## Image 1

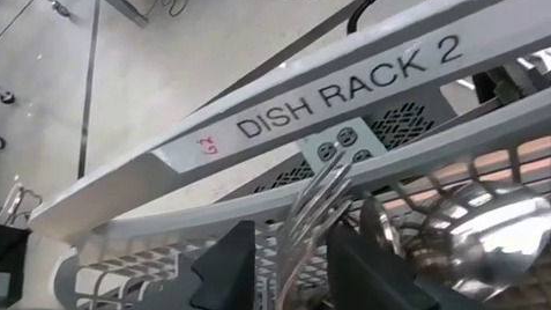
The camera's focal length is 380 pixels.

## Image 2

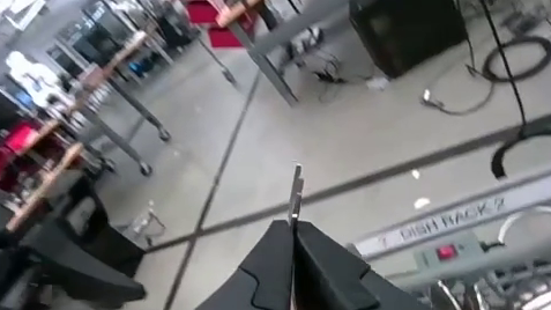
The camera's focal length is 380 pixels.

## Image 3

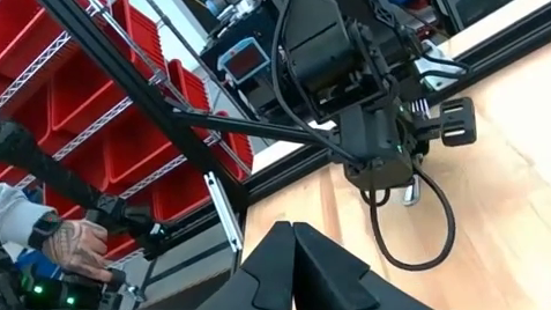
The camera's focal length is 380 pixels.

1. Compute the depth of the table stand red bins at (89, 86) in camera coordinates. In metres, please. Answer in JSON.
{"estimate_m": 1.69}
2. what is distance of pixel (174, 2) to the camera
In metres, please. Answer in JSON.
{"estimate_m": 4.12}
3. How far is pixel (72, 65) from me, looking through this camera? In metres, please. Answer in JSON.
{"estimate_m": 1.64}
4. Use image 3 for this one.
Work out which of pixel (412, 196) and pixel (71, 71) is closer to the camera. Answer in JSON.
{"estimate": "pixel (412, 196)"}
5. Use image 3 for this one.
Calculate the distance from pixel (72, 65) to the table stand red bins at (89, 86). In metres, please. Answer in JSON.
{"estimate_m": 0.11}
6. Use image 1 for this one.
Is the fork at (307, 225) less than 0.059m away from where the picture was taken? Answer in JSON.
{"estimate": false}
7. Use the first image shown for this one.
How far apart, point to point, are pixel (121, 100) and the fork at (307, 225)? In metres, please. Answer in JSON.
{"estimate_m": 2.41}
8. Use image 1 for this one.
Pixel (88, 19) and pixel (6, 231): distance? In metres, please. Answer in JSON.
{"estimate_m": 1.89}
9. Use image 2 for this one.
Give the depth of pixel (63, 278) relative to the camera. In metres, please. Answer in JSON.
{"estimate_m": 0.22}
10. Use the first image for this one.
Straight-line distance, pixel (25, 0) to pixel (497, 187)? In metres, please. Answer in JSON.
{"estimate_m": 5.70}
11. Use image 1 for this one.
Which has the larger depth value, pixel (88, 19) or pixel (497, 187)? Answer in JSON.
{"estimate": "pixel (88, 19)"}
